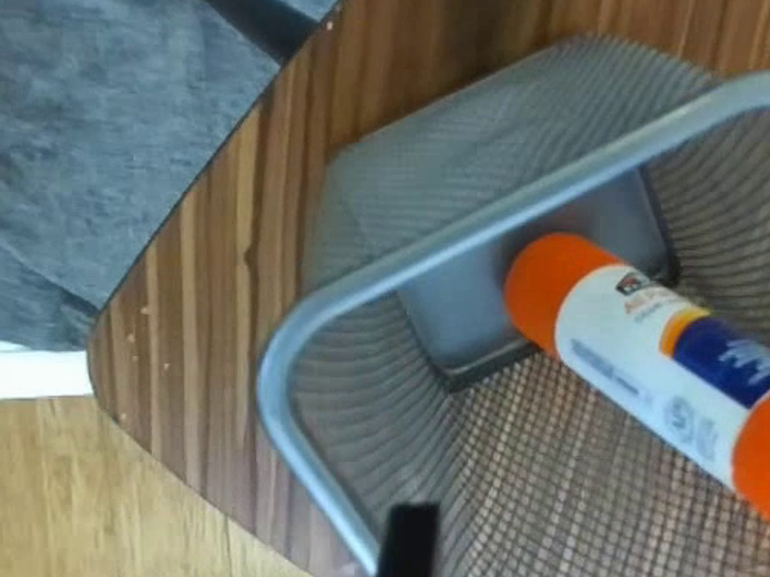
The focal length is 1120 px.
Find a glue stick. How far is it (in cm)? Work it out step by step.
Pixel: (655, 356)
Opposite edges: (659, 436), (736, 331)
Apparent size = √((736 - 659)² + (436 - 331)²) = 130 px
Physical size ≈ 2.6 cm
Depth = focal length · physical size / apparent size = 1120 · 2.6 / 130 = 22.4 cm
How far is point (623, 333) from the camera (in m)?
0.238
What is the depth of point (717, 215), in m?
0.248
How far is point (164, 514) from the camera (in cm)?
147.1
